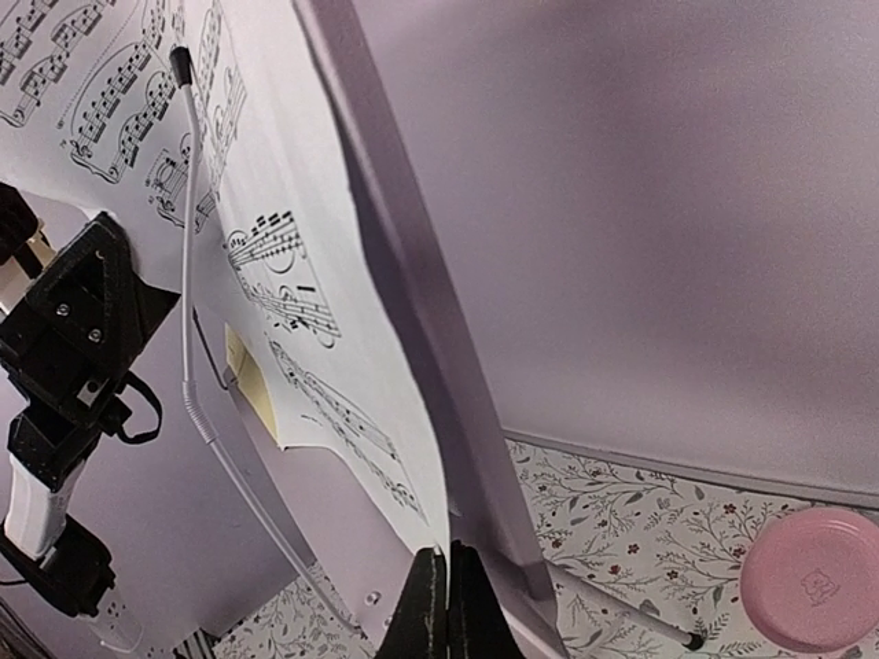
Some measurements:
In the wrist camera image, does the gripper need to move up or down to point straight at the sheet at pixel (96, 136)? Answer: Up.
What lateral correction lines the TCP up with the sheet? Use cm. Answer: Left: 13.5 cm.
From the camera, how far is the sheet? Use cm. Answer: 13.8 cm.
